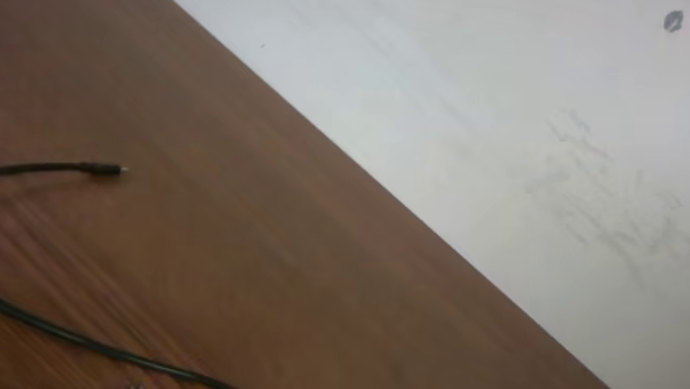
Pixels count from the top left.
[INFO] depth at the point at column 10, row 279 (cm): 28
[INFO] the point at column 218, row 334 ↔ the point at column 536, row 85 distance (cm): 41
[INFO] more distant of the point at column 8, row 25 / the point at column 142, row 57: point at column 142, row 57
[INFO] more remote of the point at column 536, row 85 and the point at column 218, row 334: point at column 536, row 85
